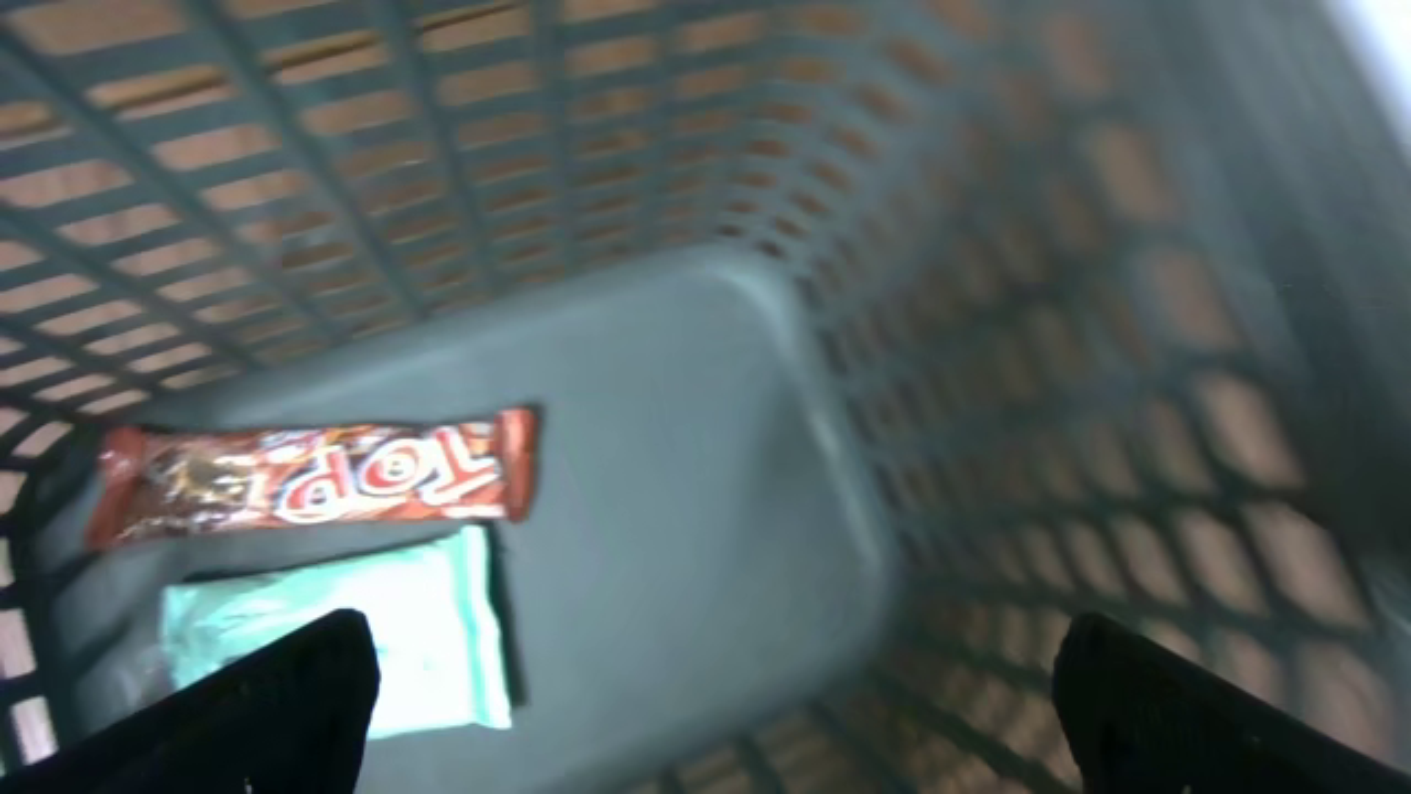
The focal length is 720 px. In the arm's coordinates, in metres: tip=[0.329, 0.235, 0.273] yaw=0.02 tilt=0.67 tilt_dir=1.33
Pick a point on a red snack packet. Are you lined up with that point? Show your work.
Red snack packet: pixel (192, 484)
Where the gripper would land if it went straight down: (601, 568)
Gap right in the picture ≈ -0.175 m
Gap up in the picture ≈ 0.036 m
Picture right, in the arm's axes = (cos(yaw), sin(yaw)) = (cos(0.02), sin(0.02)) = (1.000, 0.020)
Picture up, in the arm's axes = (-sin(yaw), cos(yaw)) = (-0.020, 1.000)
Move = gap right · picture right + gap up · picture up = -0.175 · (1.000, 0.020) + 0.036 · (-0.020, 1.000) = (-0.176, 0.033) m
Target = tip + move = (0.329, 0.235) + (-0.176, 0.033) = (0.153, 0.268) m
Length of the move = √((-0.176)² + 0.033²) = 0.179 m
Lined up (within 0.02 m)? 0.179 ≥ 0.02, so no
